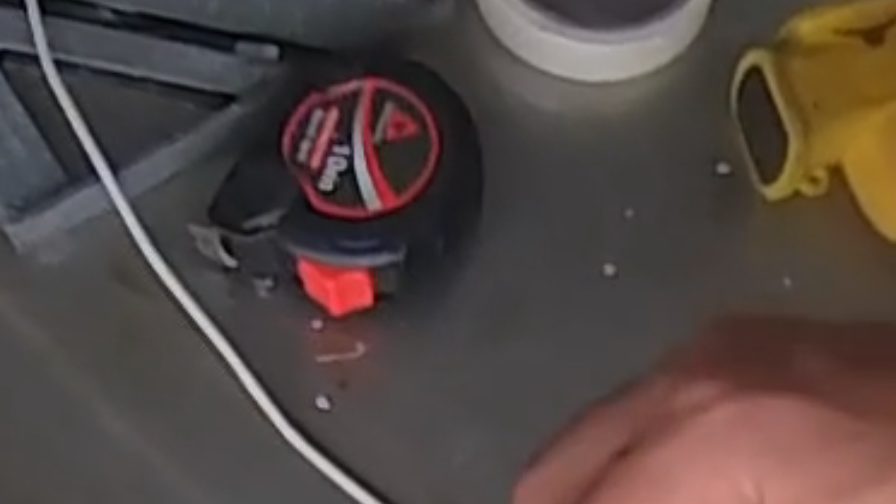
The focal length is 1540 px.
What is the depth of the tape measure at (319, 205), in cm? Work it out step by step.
Edge pixels: (441, 76), (259, 287)
Actual size ≈ 9.4 cm
Apparent size = sqrt((441 - 259)^2 + (287 - 76)^2) = 279 px
Depth = focal length * actual size / apparent size = 1540 * 9.4 / 279 = 51.9 cm
